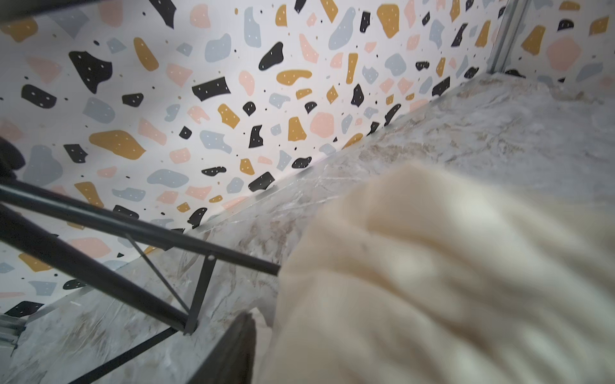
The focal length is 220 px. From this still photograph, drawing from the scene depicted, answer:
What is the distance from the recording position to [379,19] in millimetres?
396

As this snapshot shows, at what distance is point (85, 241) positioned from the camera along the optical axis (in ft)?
1.284

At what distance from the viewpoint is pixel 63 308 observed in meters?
0.394

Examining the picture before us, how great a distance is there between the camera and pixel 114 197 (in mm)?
372

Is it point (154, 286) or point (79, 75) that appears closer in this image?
point (79, 75)

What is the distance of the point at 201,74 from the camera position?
329 mm

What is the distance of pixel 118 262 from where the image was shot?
0.433 m

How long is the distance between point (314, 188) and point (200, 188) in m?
0.227

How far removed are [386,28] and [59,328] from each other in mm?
772

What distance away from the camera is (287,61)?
14.55 inches

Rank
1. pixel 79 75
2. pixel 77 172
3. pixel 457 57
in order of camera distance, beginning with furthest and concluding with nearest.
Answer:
1. pixel 457 57
2. pixel 77 172
3. pixel 79 75

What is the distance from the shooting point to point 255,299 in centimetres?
31.4

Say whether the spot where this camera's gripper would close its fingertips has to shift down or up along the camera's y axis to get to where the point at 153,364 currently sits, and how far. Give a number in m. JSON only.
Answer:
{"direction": "down", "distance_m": 0.158}

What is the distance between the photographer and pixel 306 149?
0.487 metres

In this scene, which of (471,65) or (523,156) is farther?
(471,65)

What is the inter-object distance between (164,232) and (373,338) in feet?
0.621

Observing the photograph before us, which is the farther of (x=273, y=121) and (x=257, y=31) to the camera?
(x=273, y=121)

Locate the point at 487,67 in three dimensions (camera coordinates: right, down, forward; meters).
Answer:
(0.497, -0.336, 0.582)

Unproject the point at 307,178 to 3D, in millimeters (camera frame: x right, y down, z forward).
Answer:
(8, -41, 458)

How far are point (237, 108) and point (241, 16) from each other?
122 millimetres

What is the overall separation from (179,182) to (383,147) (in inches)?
16.39

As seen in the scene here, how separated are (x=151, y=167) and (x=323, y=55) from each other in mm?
356

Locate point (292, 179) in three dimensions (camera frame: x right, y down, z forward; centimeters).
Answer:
(-2.4, -4.2, 47.8)

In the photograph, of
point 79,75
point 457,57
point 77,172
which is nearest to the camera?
point 79,75

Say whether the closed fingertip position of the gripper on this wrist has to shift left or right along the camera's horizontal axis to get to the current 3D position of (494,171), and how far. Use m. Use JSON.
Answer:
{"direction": "right", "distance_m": 0.320}

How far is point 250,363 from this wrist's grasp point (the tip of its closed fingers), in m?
0.026

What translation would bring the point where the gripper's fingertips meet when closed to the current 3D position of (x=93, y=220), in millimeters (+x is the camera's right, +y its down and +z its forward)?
(-162, -35, 71)
